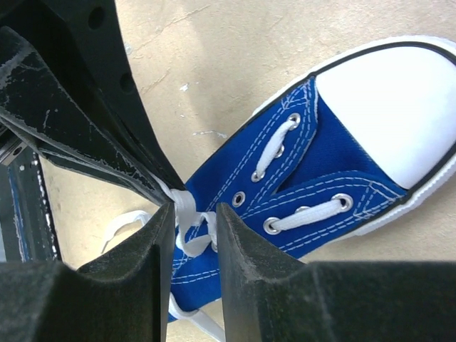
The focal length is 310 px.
Splitting the image down the middle, would the right piece hold less or more of the white toe cap near (395, 92) than the left piece? More
Turn the image a quarter turn anticlockwise: which of the blue sneaker or the white toe cap near (395, 92) is then nearer the right-hand edge? The blue sneaker
